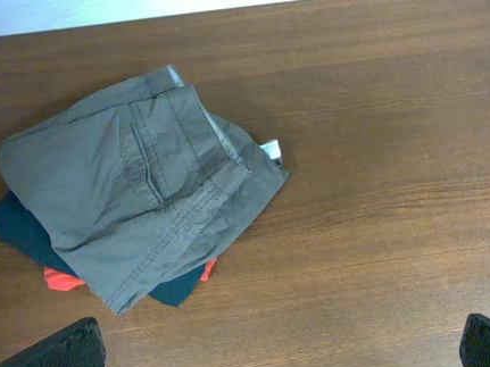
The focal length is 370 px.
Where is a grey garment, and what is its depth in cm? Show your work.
Location: (143, 180)
Edge pixels: (87, 96), (206, 260)
Apparent size = sqrt((206 - 87)^2 + (260 - 96)^2) = 203 px
Real size: about 26.5 cm
Depth = focal length * real size / apparent size = 370 * 26.5 / 203 = 48.3 cm
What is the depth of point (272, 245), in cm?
52.2
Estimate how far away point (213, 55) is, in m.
0.622
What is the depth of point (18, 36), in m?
0.632
